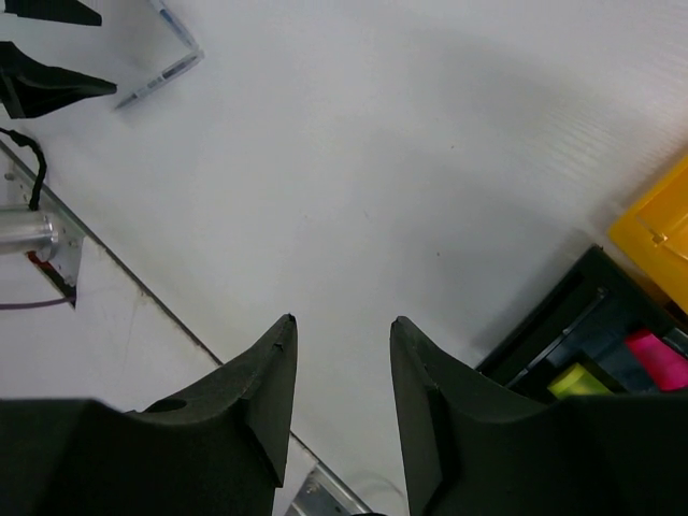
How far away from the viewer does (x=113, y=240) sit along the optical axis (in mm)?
516

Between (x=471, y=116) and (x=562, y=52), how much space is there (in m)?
0.06

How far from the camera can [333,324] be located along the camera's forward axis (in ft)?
1.19

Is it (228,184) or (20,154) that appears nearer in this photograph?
(228,184)

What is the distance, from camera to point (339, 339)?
36.2 centimetres

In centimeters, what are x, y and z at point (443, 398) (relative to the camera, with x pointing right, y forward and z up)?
(1.7, 7.7, -2.5)

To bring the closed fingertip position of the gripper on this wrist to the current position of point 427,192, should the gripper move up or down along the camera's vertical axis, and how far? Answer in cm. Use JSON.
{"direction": "up", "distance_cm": 7.1}

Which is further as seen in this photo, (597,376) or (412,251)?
(412,251)

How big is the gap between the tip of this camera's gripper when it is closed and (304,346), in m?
0.24

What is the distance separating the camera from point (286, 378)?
0.12m

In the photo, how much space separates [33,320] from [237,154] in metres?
0.54

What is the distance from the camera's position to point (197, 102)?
0.40m

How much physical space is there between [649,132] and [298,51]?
24.7 centimetres

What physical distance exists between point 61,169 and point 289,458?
468 millimetres

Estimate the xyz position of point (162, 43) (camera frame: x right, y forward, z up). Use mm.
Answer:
(-183, 406, 213)

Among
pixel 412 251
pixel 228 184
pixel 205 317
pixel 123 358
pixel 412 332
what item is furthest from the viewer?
pixel 123 358

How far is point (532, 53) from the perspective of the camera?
0.25m

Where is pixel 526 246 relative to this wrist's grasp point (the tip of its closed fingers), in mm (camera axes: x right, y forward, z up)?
(114, 120, 32)

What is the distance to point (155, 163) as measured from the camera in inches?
17.54

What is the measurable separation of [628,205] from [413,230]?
0.435ft

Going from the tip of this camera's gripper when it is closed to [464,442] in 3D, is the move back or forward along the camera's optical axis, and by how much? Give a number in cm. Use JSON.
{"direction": "back", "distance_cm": 9.0}

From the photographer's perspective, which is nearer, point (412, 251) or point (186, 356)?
point (412, 251)

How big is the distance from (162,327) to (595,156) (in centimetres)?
45.6

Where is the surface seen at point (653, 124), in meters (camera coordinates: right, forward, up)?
(0.161, 0.224, 0.075)

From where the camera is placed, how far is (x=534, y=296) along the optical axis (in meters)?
0.27

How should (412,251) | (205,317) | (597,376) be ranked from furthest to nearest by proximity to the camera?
(205,317), (412,251), (597,376)

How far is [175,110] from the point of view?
414 mm
